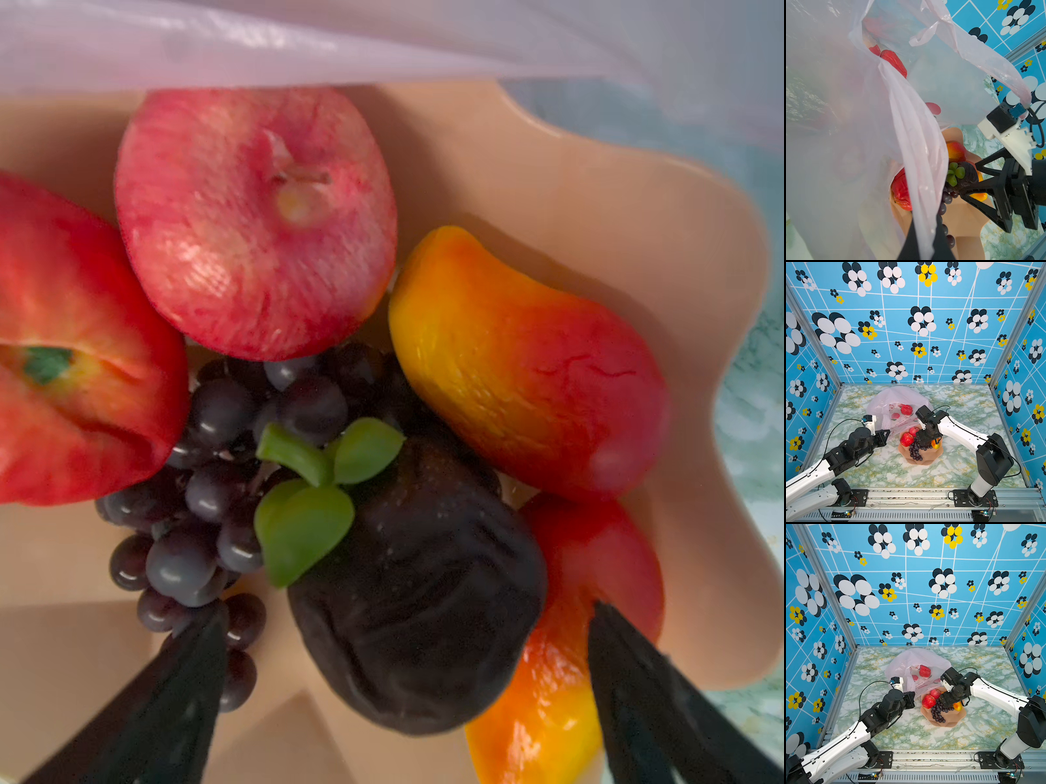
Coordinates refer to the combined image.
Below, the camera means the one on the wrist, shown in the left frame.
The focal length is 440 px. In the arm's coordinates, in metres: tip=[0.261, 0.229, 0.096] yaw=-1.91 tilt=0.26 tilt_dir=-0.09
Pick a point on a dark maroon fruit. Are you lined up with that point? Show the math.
Dark maroon fruit: pixel (422, 612)
Spot straight below the gripper: (400, 630)
Offset right in the image ~ 0.005 m
Offset up in the image ~ 0.009 m
Image right, in the arm's axes = (cos(yaw), sin(yaw)) = (cos(-1.91), sin(-1.91)) = (-0.333, -0.943)
Image up, in the arm's axes = (-sin(yaw), cos(yaw)) = (0.943, -0.333)
Move = offset right * image right + offset up * image up = 0.005 * (-0.333, -0.943) + 0.009 * (0.943, -0.333) = (0.007, -0.008) m
Goal = tip + move = (0.261, 0.229) + (0.007, -0.008) = (0.268, 0.221) m
Distance to move = sqrt(0.007**2 + (-0.008)**2) = 0.011 m
Lined up (within 0.02 m)? 0.011 < 0.02, so yes
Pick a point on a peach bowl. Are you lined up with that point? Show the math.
Peach bowl: pixel (625, 205)
Spot straight below the gripper: (400, 630)
Offset right in the image ~ 0.051 m
Offset up in the image ~ 0.085 m
Image right, in the arm's axes = (cos(yaw), sin(yaw)) = (cos(-1.91), sin(-1.91)) = (-0.333, -0.943)
Image up, in the arm's axes = (-sin(yaw), cos(yaw)) = (0.943, -0.333)
Move = offset right * image right + offset up * image up = 0.051 * (-0.333, -0.943) + 0.085 * (0.943, -0.333) = (0.063, -0.076) m
Goal = tip + move = (0.261, 0.229) + (0.063, -0.076) = (0.324, 0.153) m
Distance to move = sqrt(0.063**2 + (-0.076)**2) = 0.099 m
Lined up (within 0.02 m)? 0.099 >= 0.02, so no
